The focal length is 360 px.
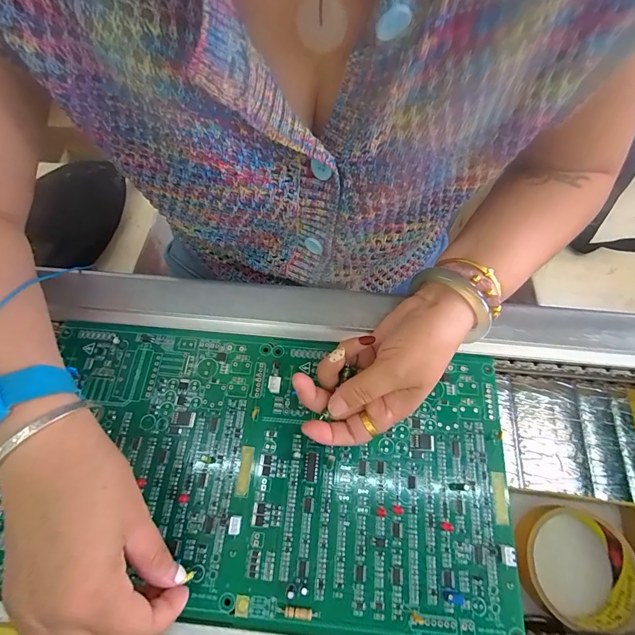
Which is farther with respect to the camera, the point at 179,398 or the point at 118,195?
the point at 118,195

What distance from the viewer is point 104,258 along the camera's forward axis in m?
0.578

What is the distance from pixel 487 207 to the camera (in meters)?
0.307

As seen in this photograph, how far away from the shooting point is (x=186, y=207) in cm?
27.3

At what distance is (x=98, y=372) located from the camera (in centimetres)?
28.7

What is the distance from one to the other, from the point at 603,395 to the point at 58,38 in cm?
51.9

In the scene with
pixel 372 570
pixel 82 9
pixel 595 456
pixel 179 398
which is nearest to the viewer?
pixel 82 9

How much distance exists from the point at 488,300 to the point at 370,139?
0.129m

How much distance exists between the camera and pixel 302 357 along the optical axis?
0.292 m

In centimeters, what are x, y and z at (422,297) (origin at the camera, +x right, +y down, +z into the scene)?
(7.4, -1.4, 25.5)

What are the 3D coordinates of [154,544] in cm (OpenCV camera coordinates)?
(-9.3, 12.9, 20.1)

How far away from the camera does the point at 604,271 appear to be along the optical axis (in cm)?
58.4

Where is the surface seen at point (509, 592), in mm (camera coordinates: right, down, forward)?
(122, 175, 227)

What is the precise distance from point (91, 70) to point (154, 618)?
0.289m

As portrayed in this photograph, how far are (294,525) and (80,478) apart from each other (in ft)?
0.449

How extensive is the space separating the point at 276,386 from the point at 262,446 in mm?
45

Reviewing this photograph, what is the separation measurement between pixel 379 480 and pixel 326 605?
82mm

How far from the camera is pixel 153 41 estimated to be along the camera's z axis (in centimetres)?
17.9

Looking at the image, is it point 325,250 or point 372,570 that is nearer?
point 372,570

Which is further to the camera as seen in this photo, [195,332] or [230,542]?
[195,332]

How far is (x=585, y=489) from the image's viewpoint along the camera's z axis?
13.25 inches

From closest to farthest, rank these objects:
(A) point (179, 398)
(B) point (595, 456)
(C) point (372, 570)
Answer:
1. (C) point (372, 570)
2. (A) point (179, 398)
3. (B) point (595, 456)

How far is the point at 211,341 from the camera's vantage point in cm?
29.8
